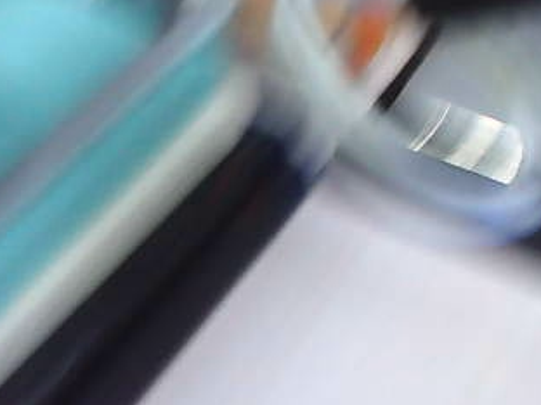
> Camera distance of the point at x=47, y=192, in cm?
37.8
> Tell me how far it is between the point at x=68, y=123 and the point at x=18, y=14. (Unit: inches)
3.8
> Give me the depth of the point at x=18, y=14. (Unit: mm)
450
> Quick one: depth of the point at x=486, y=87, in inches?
20.0
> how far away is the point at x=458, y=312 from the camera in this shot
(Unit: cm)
42.3
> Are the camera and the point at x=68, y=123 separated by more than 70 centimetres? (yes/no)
No
